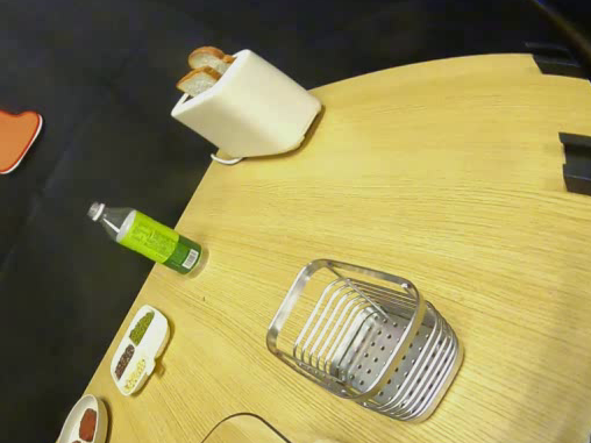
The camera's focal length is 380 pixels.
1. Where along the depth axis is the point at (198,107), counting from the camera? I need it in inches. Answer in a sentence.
The point at (198,107) appears at a camera distance of 19.5 in.
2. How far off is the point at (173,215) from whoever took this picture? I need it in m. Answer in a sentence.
The point at (173,215) appears at a camera distance of 0.790 m.
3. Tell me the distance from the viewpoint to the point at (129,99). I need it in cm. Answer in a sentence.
From where the picture was taken, the point at (129,99) is about 72.0 cm away.
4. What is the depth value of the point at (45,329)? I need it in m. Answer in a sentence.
The point at (45,329) is at a depth of 0.617 m.
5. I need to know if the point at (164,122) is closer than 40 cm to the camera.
No.
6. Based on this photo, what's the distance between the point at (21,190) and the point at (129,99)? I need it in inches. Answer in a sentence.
Measured in 3D, the distance from the point at (21,190) to the point at (129,99) is 12.7 in.
